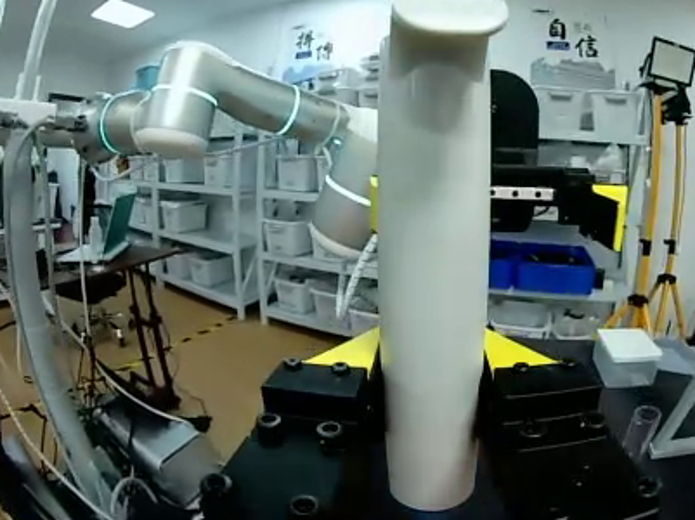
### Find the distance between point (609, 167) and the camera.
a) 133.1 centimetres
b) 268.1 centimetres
a) 133.1 centimetres

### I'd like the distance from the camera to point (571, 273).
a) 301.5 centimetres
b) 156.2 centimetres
b) 156.2 centimetres

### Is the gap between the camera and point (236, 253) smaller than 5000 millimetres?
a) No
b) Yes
b) Yes

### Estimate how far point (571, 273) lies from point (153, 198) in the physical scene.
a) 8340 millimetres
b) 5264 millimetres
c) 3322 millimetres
c) 3322 millimetres

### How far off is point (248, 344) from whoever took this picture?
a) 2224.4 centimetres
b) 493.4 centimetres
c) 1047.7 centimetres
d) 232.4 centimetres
d) 232.4 centimetres

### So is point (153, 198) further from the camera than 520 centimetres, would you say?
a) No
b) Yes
a) No

